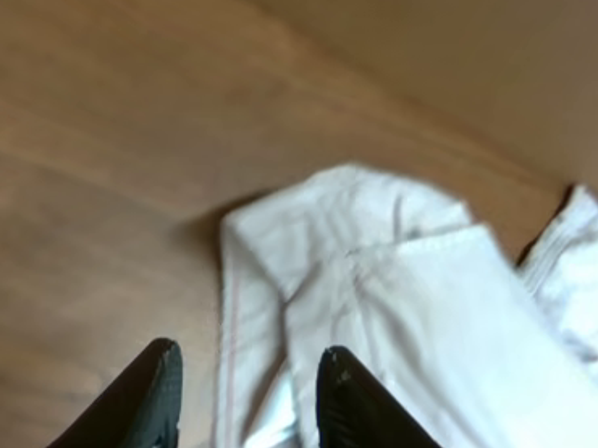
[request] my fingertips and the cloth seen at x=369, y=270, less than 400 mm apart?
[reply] Yes
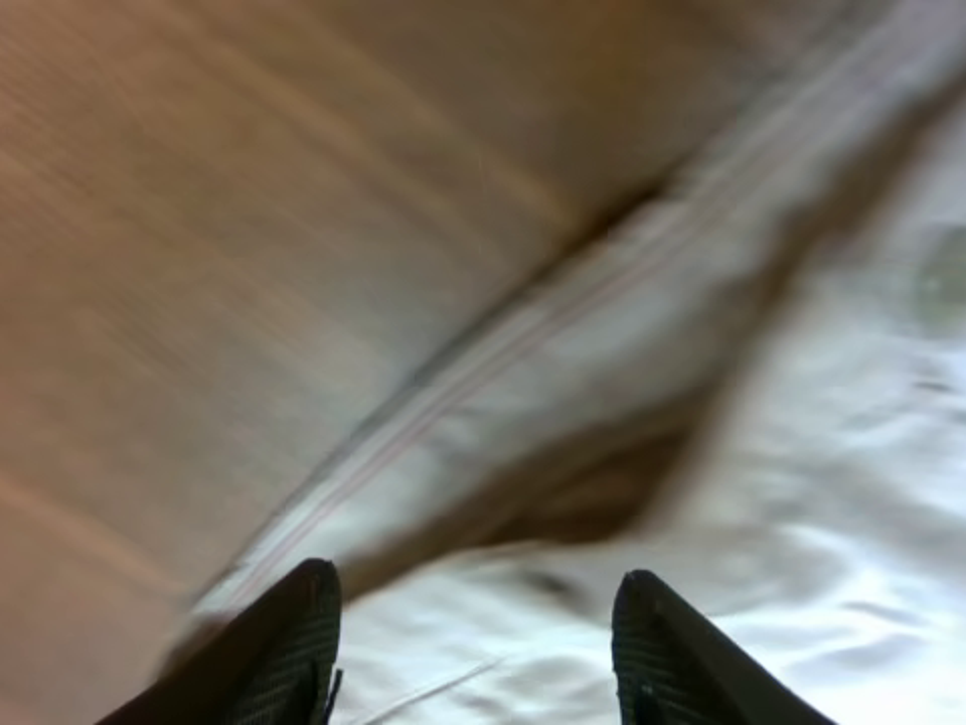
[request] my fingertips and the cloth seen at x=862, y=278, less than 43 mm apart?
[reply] No
